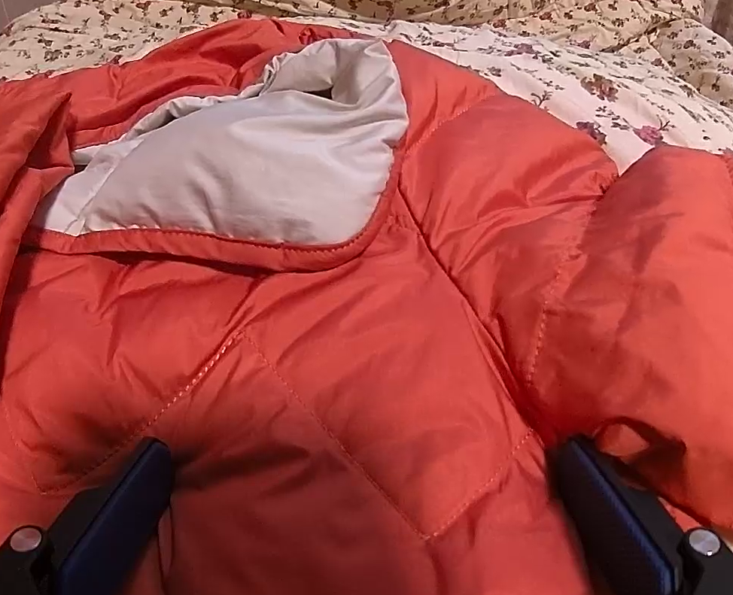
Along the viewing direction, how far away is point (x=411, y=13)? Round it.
about 68 centimeters
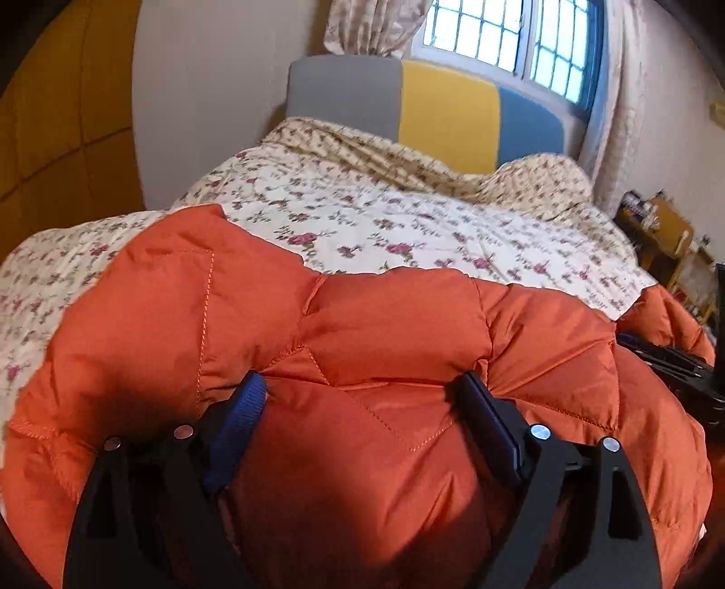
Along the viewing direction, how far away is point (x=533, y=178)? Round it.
about 85 centimeters
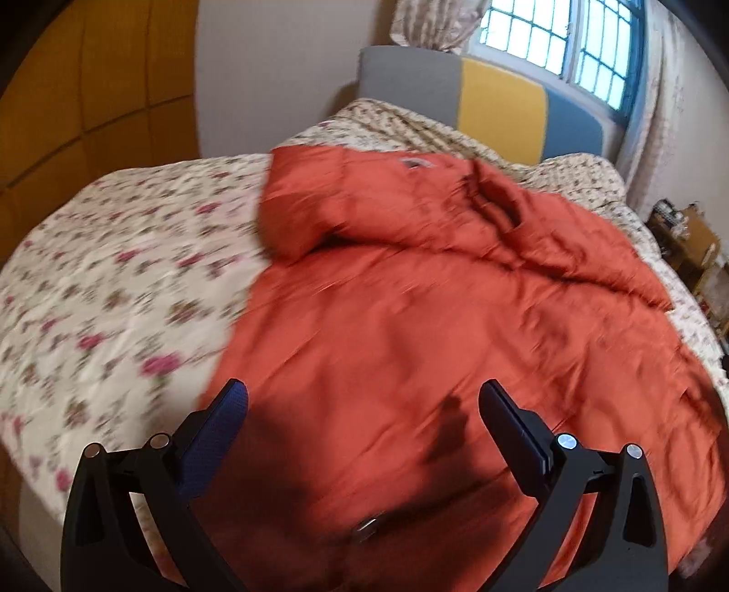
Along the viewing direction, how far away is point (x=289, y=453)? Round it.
about 10 centimeters
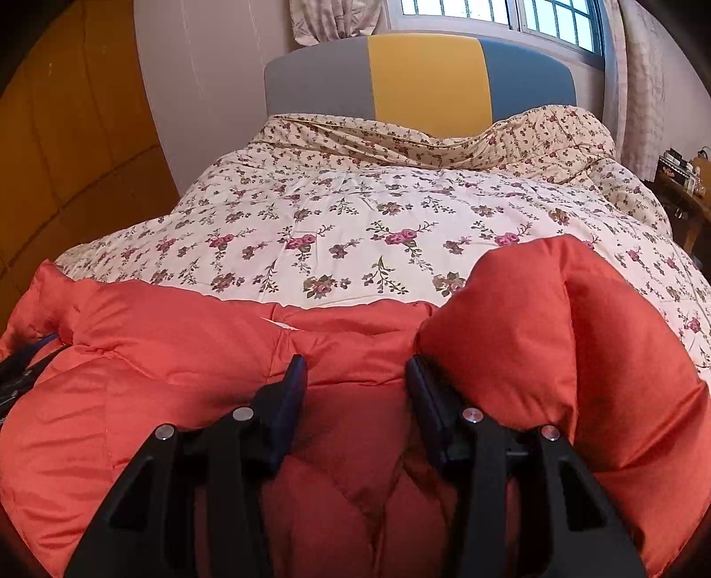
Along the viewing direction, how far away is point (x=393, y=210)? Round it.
about 27 centimeters
